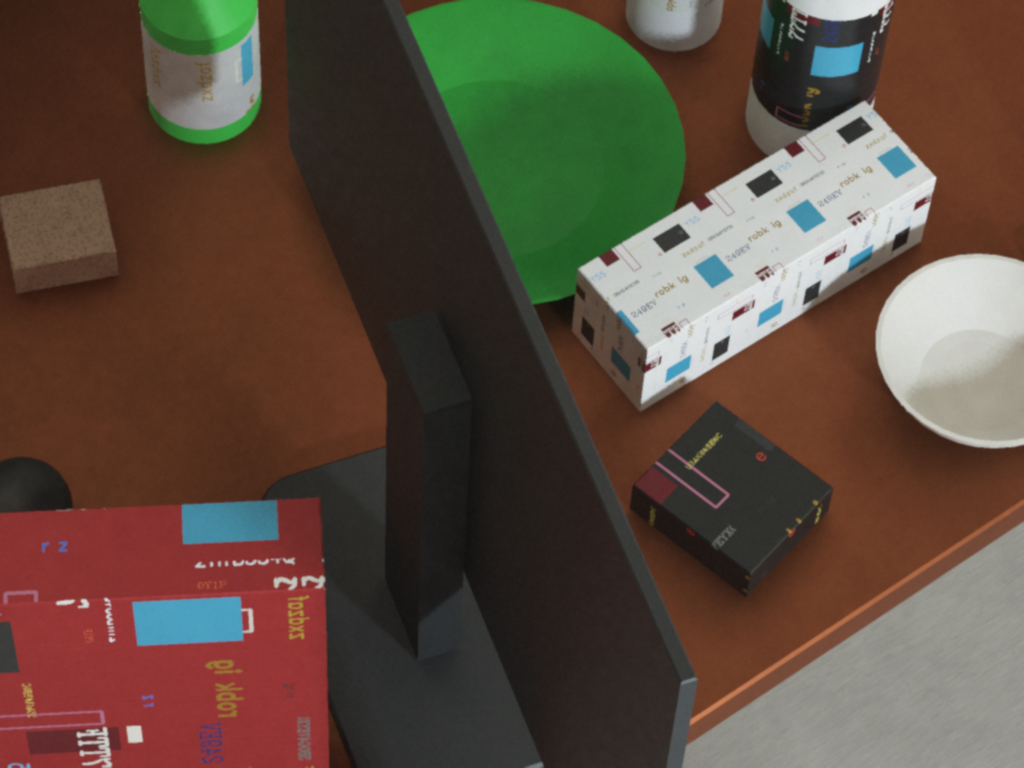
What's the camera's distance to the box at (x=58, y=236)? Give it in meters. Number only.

2.09

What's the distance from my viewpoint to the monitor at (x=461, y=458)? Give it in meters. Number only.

1.80

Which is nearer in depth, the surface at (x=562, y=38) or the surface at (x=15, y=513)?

surface at (x=15, y=513)

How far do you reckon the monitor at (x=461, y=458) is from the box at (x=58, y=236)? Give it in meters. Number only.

0.40

